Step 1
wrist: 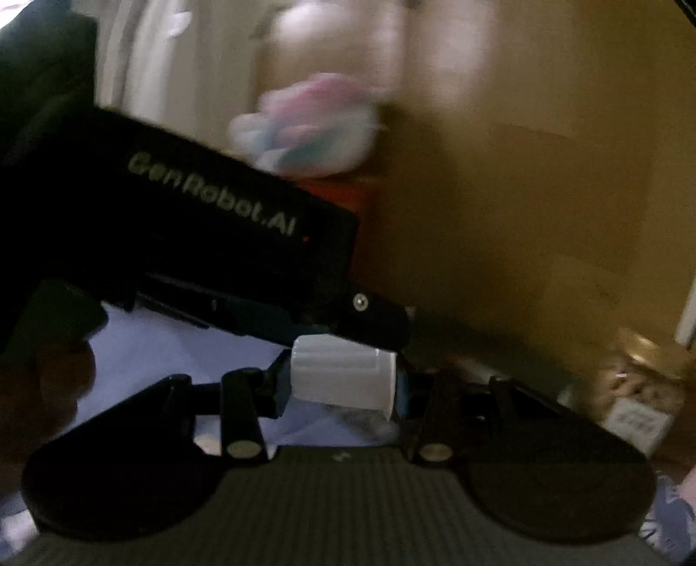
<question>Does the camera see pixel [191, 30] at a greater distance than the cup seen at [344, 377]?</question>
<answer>yes</answer>
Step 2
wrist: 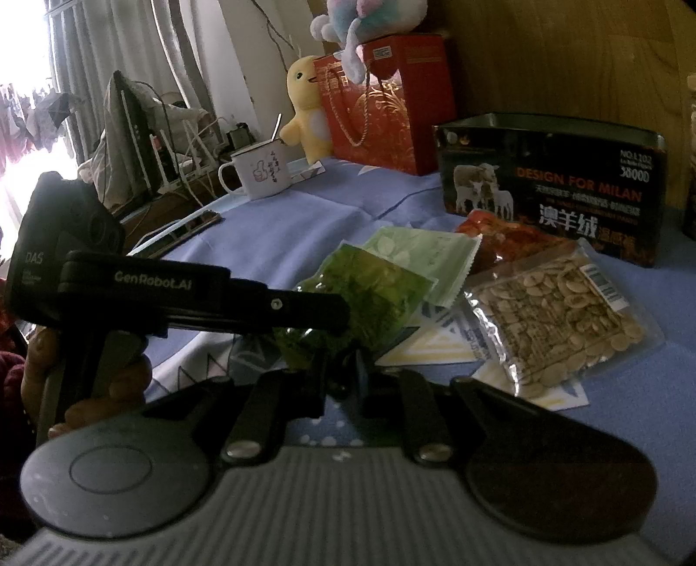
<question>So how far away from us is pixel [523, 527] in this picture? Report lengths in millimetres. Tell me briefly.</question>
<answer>32 mm from the camera.</answer>
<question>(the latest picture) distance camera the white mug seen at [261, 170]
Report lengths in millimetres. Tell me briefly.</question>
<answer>About 482 mm from the camera.</answer>
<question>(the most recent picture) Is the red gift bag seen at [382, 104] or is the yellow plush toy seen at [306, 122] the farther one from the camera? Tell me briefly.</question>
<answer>Looks like the yellow plush toy.</answer>
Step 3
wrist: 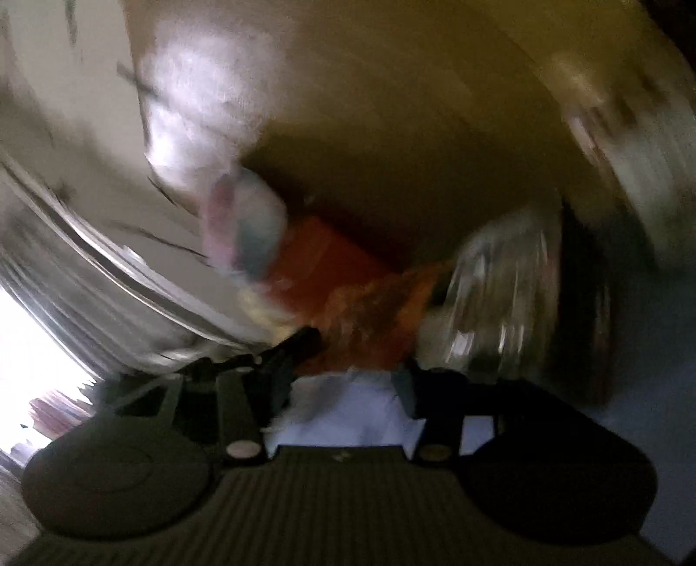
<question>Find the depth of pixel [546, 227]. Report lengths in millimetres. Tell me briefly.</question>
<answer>Looks like 174 mm.</answer>
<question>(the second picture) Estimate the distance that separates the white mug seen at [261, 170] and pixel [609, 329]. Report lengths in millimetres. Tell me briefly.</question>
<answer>They're about 487 mm apart.</answer>
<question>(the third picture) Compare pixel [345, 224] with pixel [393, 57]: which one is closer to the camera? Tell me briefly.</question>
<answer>Pixel [393, 57] is closer to the camera.</answer>
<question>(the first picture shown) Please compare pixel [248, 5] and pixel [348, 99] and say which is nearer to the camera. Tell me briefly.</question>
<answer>It looks like pixel [348, 99] is nearer.</answer>
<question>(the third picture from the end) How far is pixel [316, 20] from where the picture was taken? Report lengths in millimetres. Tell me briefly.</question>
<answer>Roughly 436 mm.</answer>
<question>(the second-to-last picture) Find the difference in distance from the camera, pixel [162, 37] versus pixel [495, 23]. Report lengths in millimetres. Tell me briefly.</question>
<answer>I'd say 583 mm.</answer>
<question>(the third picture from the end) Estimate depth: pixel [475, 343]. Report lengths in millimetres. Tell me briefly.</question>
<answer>It's 376 mm away.</answer>
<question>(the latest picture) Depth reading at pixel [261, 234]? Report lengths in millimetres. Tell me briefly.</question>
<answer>About 400 mm from the camera.</answer>
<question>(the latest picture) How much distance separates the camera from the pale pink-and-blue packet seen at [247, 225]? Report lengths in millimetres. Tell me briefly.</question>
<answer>391 mm from the camera.</answer>
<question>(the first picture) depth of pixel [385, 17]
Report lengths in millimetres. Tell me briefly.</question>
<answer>Looks like 357 mm.</answer>
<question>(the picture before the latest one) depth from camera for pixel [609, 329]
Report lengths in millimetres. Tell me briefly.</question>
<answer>It's 117 mm away.</answer>
